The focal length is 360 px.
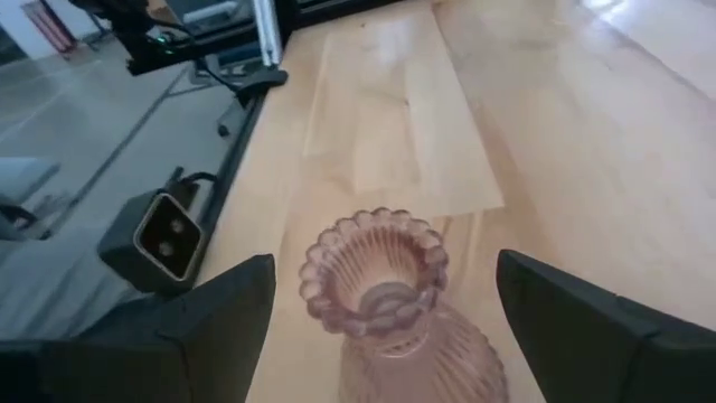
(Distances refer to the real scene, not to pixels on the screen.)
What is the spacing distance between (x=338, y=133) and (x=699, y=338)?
27.0 centimetres

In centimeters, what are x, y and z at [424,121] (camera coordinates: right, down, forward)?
(5.5, -6.5, 28.6)

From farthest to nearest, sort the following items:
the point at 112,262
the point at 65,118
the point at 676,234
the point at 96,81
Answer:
1. the point at 96,81
2. the point at 65,118
3. the point at 112,262
4. the point at 676,234

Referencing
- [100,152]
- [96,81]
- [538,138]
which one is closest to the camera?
[538,138]

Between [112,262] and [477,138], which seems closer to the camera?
[112,262]

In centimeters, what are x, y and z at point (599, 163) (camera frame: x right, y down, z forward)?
(14.3, -2.3, 21.0)

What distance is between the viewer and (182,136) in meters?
2.222

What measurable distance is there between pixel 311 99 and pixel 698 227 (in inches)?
12.14

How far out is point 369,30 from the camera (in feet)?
1.504

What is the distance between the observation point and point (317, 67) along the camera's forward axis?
0.418 metres

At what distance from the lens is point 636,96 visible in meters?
0.243

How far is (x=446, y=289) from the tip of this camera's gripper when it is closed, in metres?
0.082

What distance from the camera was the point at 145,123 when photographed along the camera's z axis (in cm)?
252.1

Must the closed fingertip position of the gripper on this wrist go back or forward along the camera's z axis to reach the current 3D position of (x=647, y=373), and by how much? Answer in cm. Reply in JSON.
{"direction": "back", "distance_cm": 5.1}

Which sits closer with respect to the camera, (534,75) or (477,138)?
(477,138)

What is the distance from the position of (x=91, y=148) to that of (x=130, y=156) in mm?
451

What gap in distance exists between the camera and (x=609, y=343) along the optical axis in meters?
0.066

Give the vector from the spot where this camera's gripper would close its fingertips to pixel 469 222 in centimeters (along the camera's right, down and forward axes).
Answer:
(5.4, -0.8, 9.5)

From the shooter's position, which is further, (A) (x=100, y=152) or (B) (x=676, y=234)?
(A) (x=100, y=152)

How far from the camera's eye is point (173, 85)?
2.926 metres

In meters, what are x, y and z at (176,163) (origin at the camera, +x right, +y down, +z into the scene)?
(-0.994, -0.221, 2.001)

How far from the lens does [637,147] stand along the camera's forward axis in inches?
8.34

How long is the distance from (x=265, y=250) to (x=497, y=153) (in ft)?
0.536

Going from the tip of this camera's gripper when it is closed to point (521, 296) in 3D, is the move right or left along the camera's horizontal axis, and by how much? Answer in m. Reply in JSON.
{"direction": "right", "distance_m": 0.032}

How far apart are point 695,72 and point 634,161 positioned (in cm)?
10.6

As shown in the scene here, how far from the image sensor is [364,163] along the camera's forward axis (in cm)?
26.7

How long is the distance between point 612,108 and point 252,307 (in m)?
0.267
